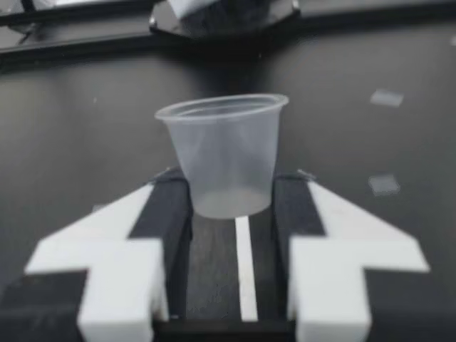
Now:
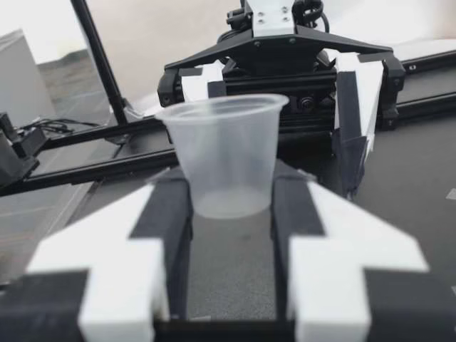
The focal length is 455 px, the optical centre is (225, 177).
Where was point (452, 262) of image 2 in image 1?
[372, 154]
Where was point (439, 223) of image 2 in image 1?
[362, 119]
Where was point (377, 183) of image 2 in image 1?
[304, 80]
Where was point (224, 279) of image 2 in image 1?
[136, 168]
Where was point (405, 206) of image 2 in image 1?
[330, 102]
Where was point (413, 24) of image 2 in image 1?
out of view
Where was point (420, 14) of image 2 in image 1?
out of view
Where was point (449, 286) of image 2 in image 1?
[367, 176]
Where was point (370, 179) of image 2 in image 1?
[297, 77]
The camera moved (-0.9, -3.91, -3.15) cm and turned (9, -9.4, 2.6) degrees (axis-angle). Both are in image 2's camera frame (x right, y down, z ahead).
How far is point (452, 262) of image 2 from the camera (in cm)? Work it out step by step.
Match in image 1: (372, 154)
Lens distortion: small
Corrected for the turn = (372, 154) rotated by (-9, 9.4, -2.6) degrees = (461, 218)
Shift in y = 218 - 262 = -44 px
Pixels from centre = 218 - 177 = 41 px
Depth = (focal length × move down - pixels from centre × move ahead) / shift = (455 × (-3.91) - 41 × (-3.15)) / (-44) = (-1779.05 - (-129.15)) / (-44) = -1649.9 / (-44) = 37.5 cm
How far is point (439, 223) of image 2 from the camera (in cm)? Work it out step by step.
Match in image 1: (362, 119)
Lens distortion: small
Corrected for the turn = (362, 119) rotated by (-9, 9.4, -2.6) degrees = (445, 181)
Shift in y = 181 - 223 = -42 px
Pixels from centre = 181 - 177 = 4 px
Depth = (focal length × move down - pixels from centre × move ahead) / shift = (455 × (-3.91) - 4 × (-3.15)) / (-42) = (-1779.05 - (-12.6)) / (-42) = -1766.45 / (-42) = 42.1 cm
